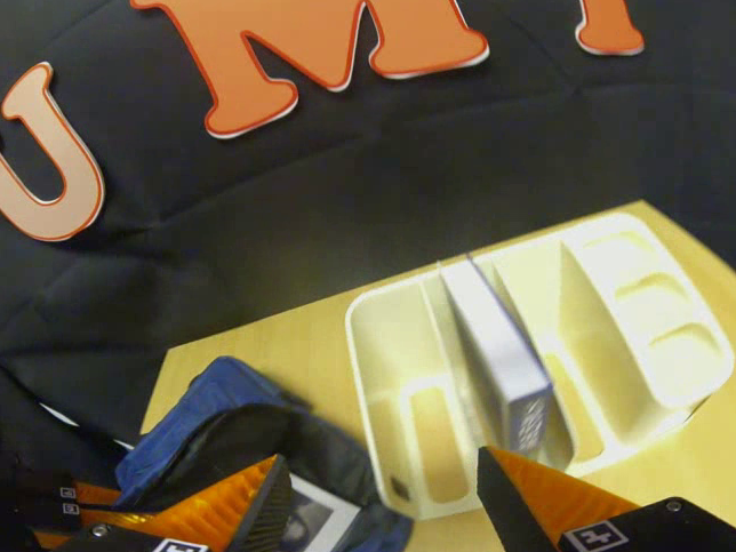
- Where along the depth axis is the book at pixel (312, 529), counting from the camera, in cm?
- 29.8 cm
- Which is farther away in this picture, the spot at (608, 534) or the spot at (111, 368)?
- The spot at (111, 368)
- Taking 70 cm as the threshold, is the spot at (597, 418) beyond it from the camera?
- No
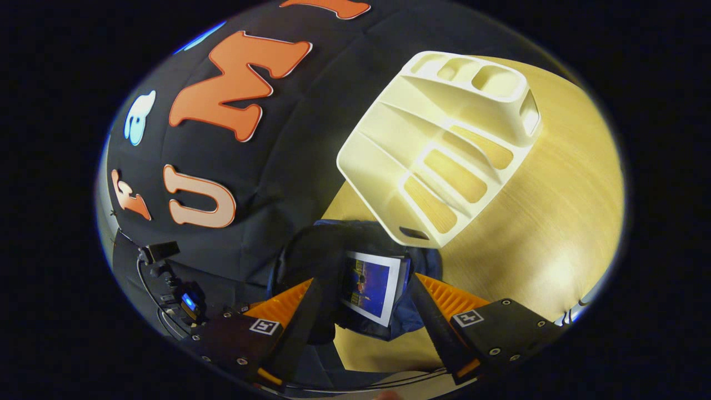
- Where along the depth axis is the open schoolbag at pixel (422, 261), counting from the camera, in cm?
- 27.9 cm
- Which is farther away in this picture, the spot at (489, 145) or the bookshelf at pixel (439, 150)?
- The bookshelf at pixel (439, 150)
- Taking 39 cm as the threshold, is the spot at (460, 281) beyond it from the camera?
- No
